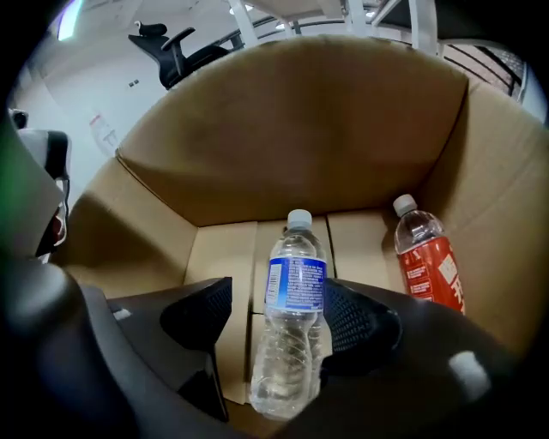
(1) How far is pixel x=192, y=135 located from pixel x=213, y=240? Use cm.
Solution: Approximately 17.7 cm.
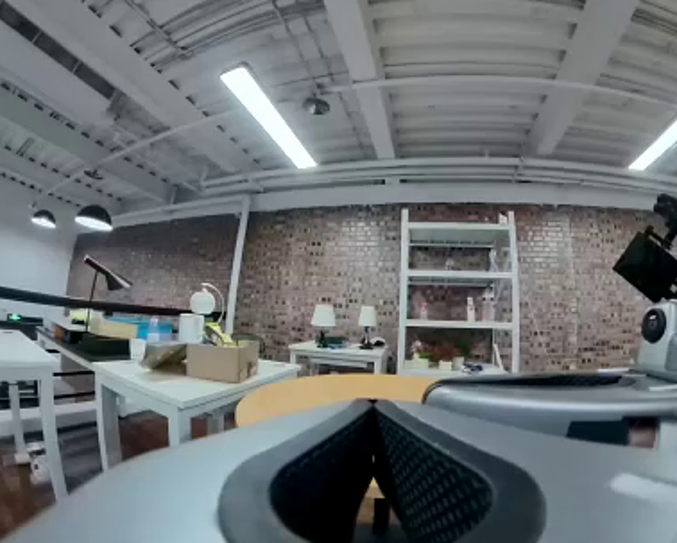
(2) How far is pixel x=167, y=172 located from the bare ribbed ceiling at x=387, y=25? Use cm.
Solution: Approximately 373.4 cm.
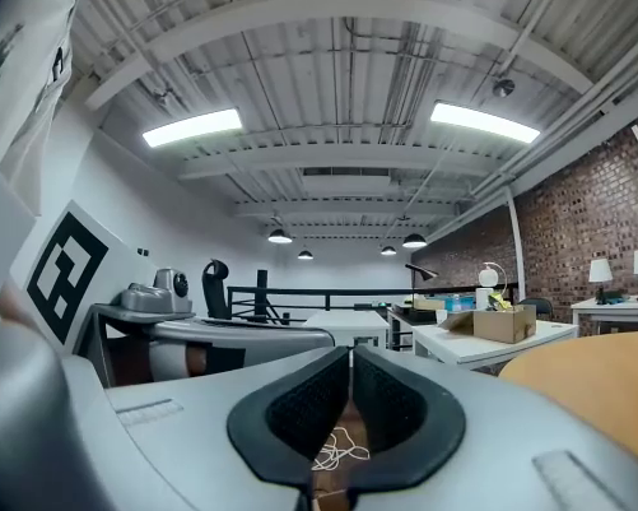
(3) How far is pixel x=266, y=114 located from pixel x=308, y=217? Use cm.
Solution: Approximately 315.2 cm.
